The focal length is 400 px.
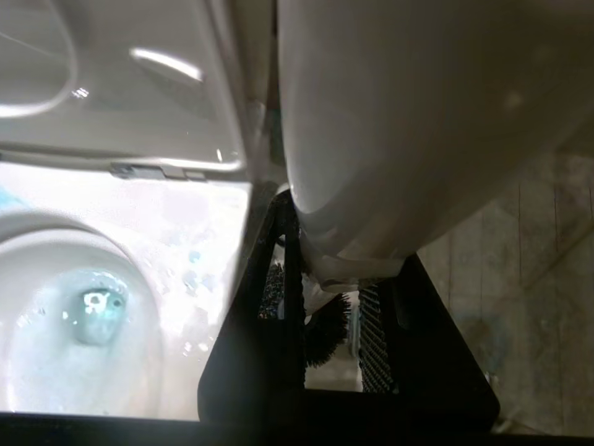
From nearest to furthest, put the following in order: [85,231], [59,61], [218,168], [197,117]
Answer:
1. [59,61]
2. [197,117]
3. [218,168]
4. [85,231]

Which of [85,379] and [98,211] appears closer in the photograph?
[98,211]

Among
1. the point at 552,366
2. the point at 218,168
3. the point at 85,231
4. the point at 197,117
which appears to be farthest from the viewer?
the point at 552,366

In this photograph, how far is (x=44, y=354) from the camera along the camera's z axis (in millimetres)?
516

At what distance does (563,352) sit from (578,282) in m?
0.152

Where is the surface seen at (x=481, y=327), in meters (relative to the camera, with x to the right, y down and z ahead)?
(0.372, 0.212, 0.810)

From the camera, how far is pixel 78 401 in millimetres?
508

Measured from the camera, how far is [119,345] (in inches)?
21.16

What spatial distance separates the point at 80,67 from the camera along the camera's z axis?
0.254 meters

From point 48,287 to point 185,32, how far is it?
1.449 ft

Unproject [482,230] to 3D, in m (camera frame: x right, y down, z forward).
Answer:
(0.394, 0.017, 0.855)

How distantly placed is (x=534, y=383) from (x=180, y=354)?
0.739m

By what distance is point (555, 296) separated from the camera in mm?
838

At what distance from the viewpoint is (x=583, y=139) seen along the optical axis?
0.874 meters

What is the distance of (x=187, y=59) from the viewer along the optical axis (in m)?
0.241

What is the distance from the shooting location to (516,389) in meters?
0.785

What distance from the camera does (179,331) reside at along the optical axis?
38.6 cm

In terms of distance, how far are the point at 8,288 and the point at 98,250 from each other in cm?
12.6

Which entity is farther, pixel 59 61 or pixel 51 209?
pixel 51 209

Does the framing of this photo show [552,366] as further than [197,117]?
Yes

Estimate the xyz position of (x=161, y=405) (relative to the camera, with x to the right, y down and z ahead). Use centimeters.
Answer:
(-12.8, 17.2, 37.0)

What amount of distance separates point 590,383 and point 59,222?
0.981 metres

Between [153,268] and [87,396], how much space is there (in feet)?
0.829
